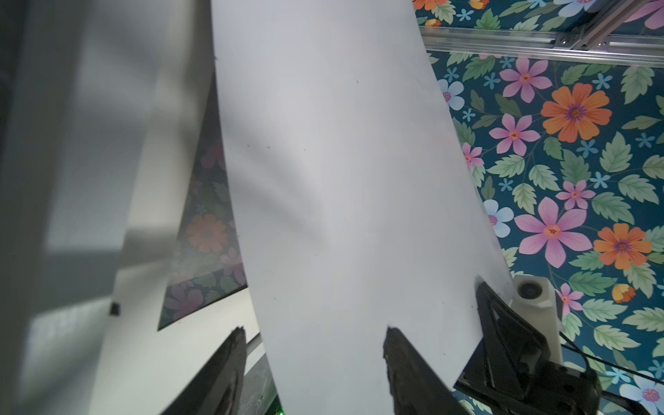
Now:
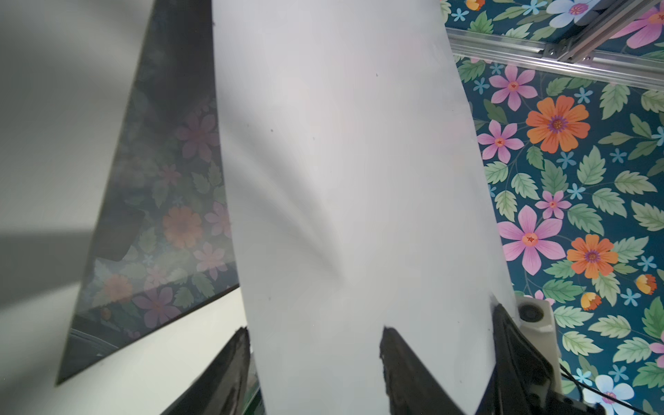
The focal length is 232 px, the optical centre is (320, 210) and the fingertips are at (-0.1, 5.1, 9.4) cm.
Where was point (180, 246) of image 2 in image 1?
[206, 251]
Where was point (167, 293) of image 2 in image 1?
[196, 295]
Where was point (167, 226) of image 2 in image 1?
[191, 233]
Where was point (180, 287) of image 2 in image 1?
[210, 290]
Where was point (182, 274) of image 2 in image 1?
[209, 278]
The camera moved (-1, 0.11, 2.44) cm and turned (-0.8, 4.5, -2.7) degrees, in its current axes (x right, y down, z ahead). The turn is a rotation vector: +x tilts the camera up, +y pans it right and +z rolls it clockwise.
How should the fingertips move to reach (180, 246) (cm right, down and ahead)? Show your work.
Same point in image 1: (206, 251)
Lens distortion: small
Corrected for the turn = (206, 251) rotated by (0.8, -4.5, 2.7) degrees = (181, 243)
Parallax in y = 243 − 246 = -3 px, too small to triangulate
Estimated depth ≈ 12.2 cm
Right of the camera = (x − centre x) × depth / focal length = (180 − 320) × 12.2 / 232 = -7.4 cm
Down from the camera = (y − centre y) × depth / focal length = (246 − 210) × 12.2 / 232 = 1.9 cm
From the fingertips = (right, down, depth) − fingertips = (-7.4, 1.9, 12.2) − (-0.1, 5.1, 9.4) = (-7.3, -3.2, 2.8) cm
Between the fingers? no
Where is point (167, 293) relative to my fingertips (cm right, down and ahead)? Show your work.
Same point in image 1: (196, 295)
Lens distortion: small, but non-square pixels can throw off triangulation
Estimated depth ≈ 12.3 cm
Right of the camera ≈ -8.1 cm
Down from the camera ≈ 4.1 cm
From the fingertips = (right, down, depth) − fingertips = (-8.1, 4.1, 12.3) − (-0.1, 5.1, 9.4) = (-8.0, -1.0, 2.9) cm
Between the fingers? no
